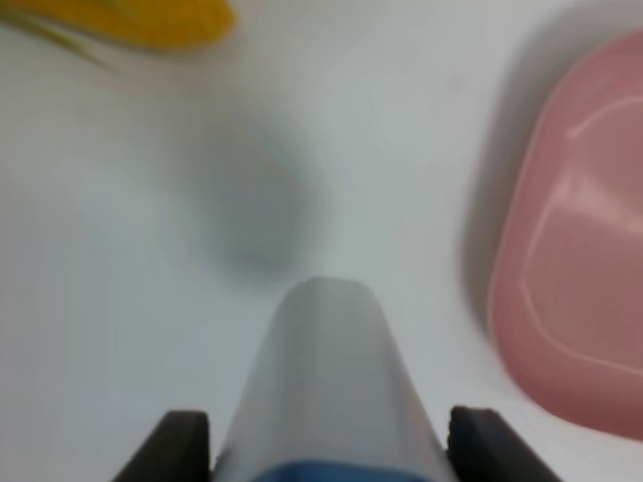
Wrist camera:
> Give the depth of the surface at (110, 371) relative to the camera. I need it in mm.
293
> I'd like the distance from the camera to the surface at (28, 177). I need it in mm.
286
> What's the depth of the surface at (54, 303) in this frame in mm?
290
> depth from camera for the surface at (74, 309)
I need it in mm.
290
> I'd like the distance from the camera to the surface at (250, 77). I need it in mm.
284
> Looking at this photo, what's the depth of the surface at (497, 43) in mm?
285
